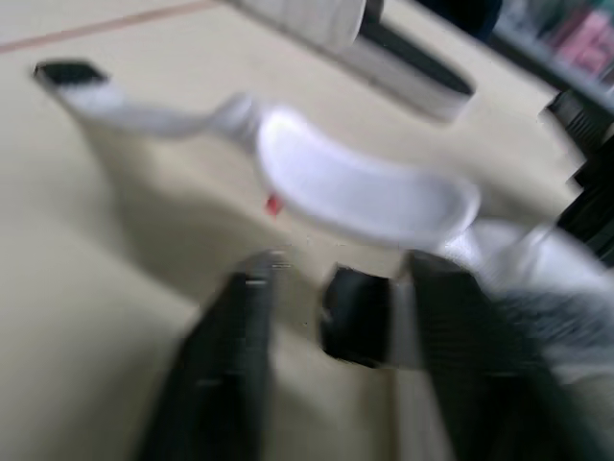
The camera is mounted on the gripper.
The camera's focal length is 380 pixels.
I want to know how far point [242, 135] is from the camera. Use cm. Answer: 10.4 centimetres or so.
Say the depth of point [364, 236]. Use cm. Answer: I'd estimate 9.0 centimetres.
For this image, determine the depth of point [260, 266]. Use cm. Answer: Approximately 8.3 centimetres.
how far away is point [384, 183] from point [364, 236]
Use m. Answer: It comes to 0.026 metres.
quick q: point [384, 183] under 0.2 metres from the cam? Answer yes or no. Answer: yes
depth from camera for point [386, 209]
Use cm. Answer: 10.0 centimetres or so.
